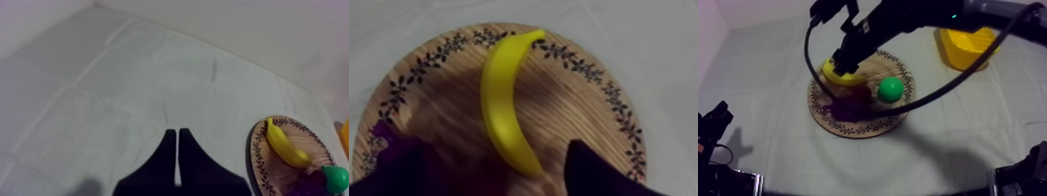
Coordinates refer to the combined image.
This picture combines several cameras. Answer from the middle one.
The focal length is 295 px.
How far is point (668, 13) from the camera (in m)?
0.361
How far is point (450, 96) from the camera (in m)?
0.291
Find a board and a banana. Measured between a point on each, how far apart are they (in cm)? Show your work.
Board: pixel (600, 80), depth ~ 30.9 cm
Banana: pixel (505, 102), depth ~ 26.5 cm
Difference in the image plane ~ 10.6 cm
Depth difference = 30.9 - 26.5 = 4.4 cm
Total distance = sqrt(difference in the image plane**2 + depth difference**2) = sqrt(10.6**2 + 4.4**2) = 11.5 cm
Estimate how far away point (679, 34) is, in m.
0.355
